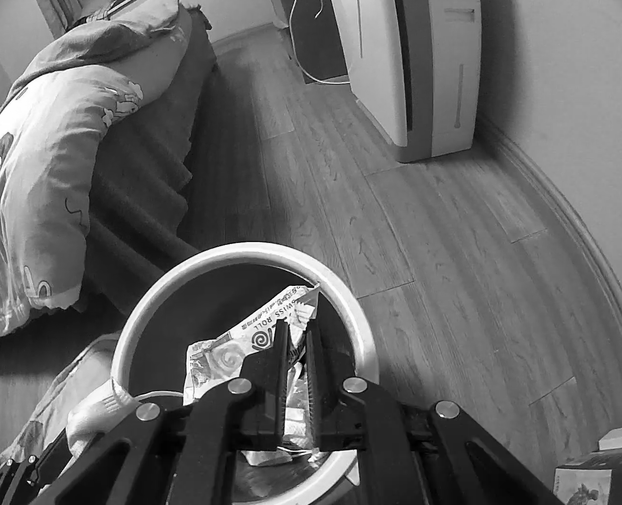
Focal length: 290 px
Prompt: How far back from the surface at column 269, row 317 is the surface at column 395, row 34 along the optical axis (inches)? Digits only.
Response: 10.9

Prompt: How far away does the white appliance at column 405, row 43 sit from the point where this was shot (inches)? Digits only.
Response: 17.5

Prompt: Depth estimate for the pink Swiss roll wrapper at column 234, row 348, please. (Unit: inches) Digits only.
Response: 6.0

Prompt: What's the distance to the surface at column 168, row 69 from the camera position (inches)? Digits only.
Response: 21.9

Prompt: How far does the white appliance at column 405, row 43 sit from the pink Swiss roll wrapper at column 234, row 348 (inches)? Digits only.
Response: 23.3

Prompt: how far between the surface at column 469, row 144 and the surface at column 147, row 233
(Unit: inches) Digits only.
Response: 30.5

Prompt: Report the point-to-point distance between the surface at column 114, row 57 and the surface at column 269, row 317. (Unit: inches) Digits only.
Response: 21.8

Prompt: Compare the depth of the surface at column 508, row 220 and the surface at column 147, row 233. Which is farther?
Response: surface at column 508, row 220

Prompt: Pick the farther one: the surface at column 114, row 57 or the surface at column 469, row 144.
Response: surface at column 469, row 144

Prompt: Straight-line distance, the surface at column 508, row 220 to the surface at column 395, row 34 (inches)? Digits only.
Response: 17.7

